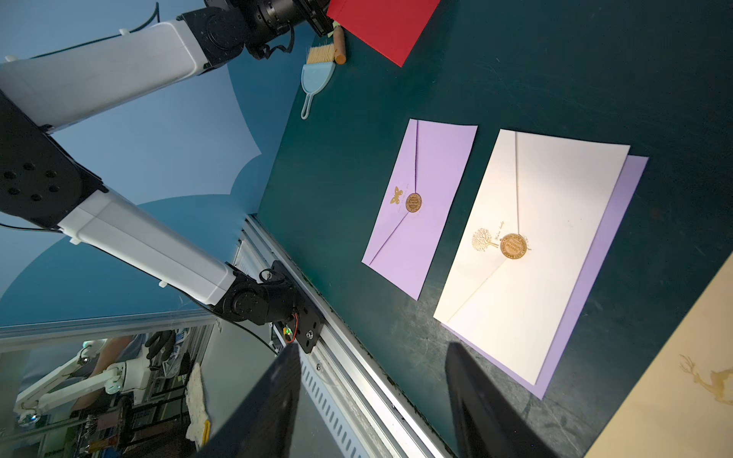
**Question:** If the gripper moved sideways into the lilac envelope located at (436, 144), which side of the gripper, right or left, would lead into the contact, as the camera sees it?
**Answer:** right

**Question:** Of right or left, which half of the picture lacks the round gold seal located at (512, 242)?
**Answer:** left

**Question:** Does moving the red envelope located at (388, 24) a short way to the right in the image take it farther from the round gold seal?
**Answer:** no

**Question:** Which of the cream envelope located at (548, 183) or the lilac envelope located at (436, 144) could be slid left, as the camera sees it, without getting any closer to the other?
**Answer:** the lilac envelope

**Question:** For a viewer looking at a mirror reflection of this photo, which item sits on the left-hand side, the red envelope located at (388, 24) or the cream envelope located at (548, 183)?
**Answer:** the cream envelope

